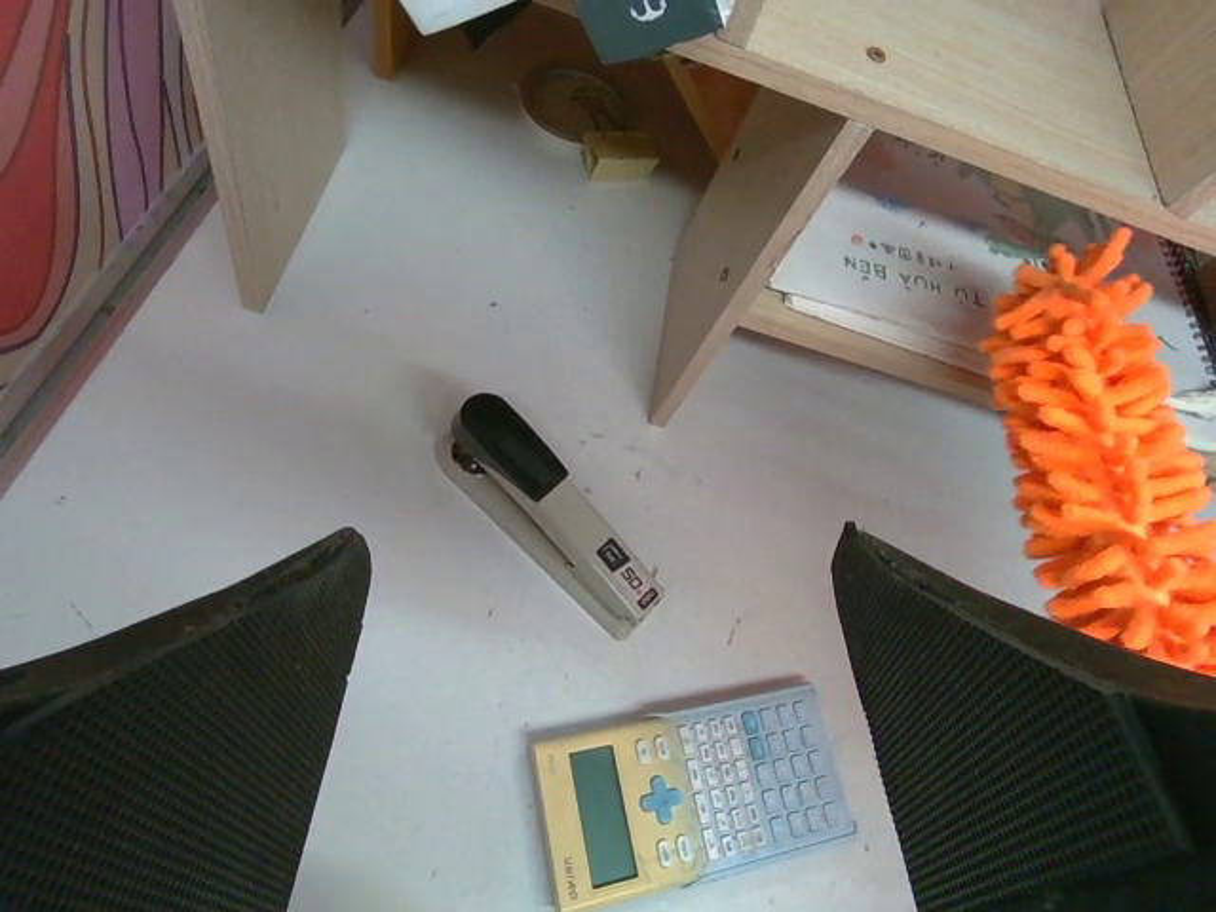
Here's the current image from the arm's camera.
**Question:** What's the span of the stapler at <553, 510> along its longest direction? (Unit: inches) Just the number.
**Answer:** 5.6

**Question:** From the camera, how far is the table at <475, 665>? (Unit: inches) Just the number.
**Answer:** 15.1

**Question:** How far from the camera would you say the calculator at <688, 791> is? (Unit: inches) Just the number.
**Answer:** 14.5

